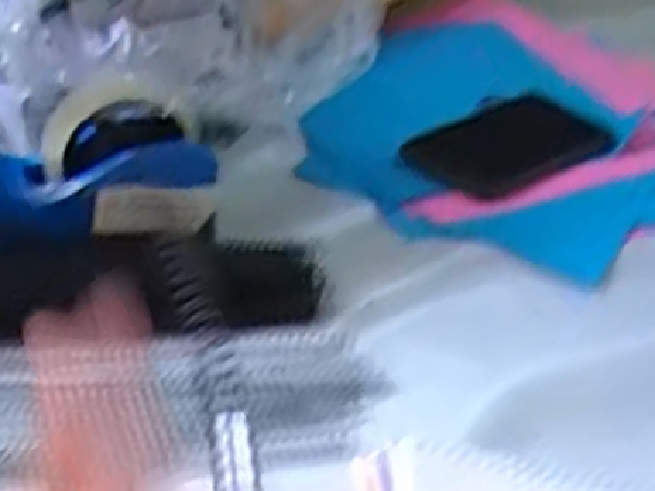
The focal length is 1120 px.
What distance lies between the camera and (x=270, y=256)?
0.682 m

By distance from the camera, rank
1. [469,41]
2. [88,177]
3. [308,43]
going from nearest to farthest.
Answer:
[88,177]
[308,43]
[469,41]

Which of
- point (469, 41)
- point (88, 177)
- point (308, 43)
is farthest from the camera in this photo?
point (469, 41)

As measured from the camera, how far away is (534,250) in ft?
2.592

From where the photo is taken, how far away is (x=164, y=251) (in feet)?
2.196

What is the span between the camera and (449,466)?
20.97 inches

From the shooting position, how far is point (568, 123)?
925mm

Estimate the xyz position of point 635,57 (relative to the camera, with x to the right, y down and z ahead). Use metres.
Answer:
(0.261, -0.163, 1.066)

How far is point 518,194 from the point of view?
0.847 meters

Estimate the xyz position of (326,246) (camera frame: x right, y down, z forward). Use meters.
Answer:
(-0.002, 0.001, 0.720)

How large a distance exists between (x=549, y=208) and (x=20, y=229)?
0.388m

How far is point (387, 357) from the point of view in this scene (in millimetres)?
652

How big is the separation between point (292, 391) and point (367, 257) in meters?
0.141

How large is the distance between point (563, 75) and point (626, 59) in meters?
0.085

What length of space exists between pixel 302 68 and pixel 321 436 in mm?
236

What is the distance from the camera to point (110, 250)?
2.168 ft

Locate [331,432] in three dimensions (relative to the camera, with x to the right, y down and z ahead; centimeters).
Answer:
(0.1, 9.8, 59.8)

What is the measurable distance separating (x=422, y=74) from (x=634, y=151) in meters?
0.168

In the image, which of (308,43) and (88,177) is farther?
(308,43)

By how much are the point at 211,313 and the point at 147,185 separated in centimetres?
8.5

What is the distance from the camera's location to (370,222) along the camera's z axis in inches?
30.31
